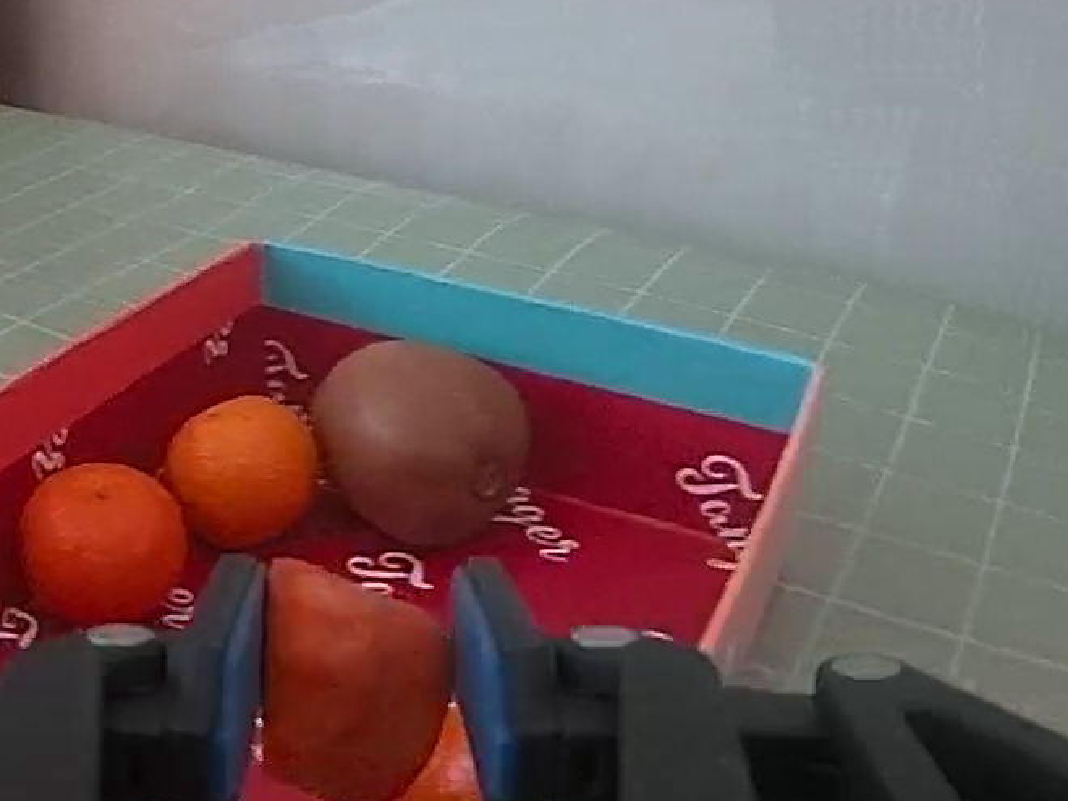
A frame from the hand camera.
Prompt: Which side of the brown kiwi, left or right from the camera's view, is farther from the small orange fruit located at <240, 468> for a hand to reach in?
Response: right

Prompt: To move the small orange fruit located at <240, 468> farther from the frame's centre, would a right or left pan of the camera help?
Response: right

